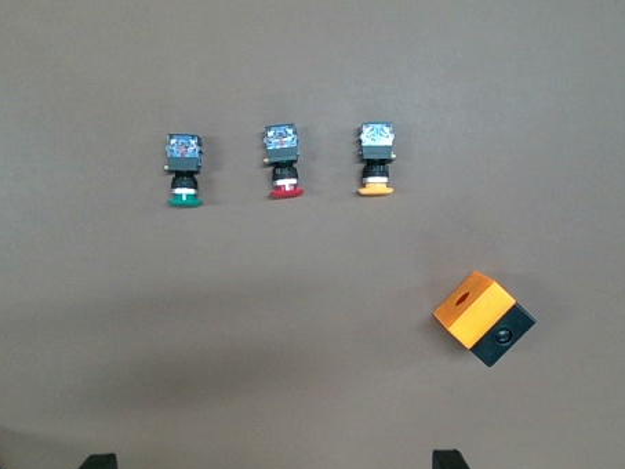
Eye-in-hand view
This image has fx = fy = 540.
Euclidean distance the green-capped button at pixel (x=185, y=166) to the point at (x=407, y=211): 25.7 cm
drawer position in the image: Not visible
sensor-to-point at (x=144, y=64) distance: 60.9 cm
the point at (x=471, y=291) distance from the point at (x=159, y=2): 47.0 cm
